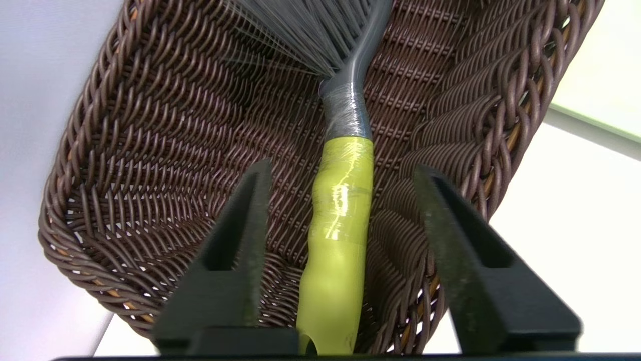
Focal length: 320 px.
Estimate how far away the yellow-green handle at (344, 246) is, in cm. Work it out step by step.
Physical size ≈ 2.6 cm
Endpoints: (308, 243), (365, 248)
Size in pixels = √((365 − 308)² + (248 − 243)²) = 57 px
Distance from the camera = focal length × physical size ÷ size in pixels = 320 × 2.6 ÷ 57 = 14.6 cm
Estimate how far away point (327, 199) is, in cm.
15.4
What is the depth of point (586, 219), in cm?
20.1
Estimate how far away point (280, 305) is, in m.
0.191
